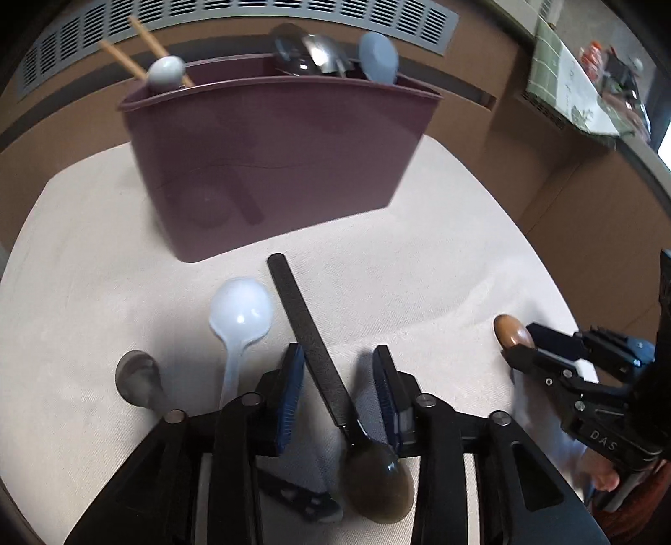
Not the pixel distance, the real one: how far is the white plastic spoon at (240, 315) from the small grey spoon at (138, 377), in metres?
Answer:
0.07 metres
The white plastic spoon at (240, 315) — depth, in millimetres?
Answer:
123 millimetres
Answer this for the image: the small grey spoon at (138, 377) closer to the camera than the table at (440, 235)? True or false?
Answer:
True
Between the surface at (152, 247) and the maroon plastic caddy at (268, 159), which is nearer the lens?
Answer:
The maroon plastic caddy at (268, 159)
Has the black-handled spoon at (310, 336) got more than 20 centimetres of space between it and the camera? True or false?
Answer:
False
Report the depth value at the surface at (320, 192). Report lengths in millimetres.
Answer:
156 millimetres
